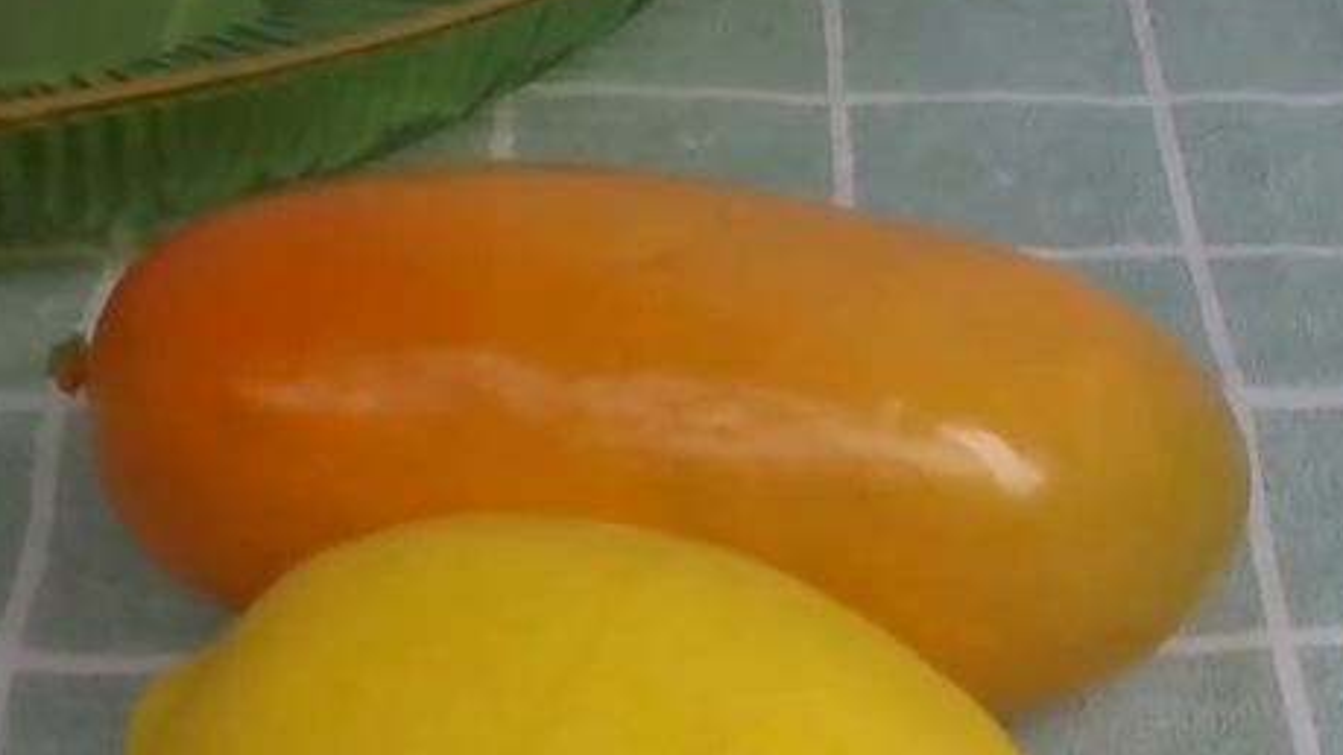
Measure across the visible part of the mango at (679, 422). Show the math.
True span ≈ 11.9 cm
Edges: (85, 340), (1244, 501)
Span in pixels = √((1244 - 85)² + (501 - 340)²) = 1170 px
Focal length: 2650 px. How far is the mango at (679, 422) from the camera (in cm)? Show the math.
Depth = focal length × true span / span in pixels = 2650 × 11.9 / 1170 = 27.0 cm
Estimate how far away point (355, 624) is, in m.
0.22
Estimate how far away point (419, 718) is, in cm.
20.9
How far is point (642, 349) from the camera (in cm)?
25.4
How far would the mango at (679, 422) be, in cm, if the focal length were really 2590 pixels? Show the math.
Depth = focal length × true span / span in pixels = 2590 × 11.9 / 1170 = 26.3 cm
